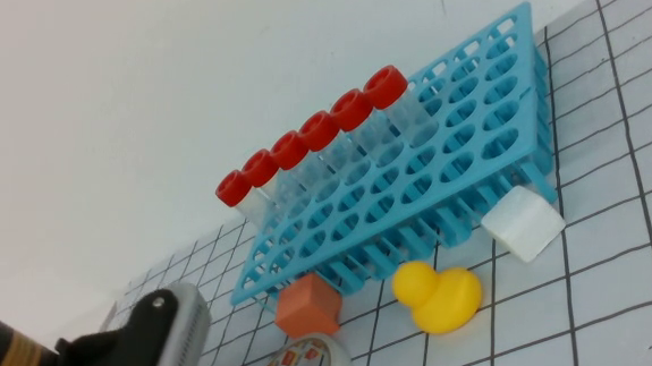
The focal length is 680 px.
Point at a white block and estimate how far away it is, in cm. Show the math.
Location: (523, 222)
Opposite edges: (501, 200), (546, 245)
Apparent span = sqrt((546 - 501)**2 + (245 - 200)**2) = 64 px
Real span ~ 3.8 cm
Depth = focal length * real span / apparent span = 680 * 3.8 / 64 = 40.4 cm
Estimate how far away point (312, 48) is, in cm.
67.4
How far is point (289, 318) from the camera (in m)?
0.495
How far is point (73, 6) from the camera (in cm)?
68.4
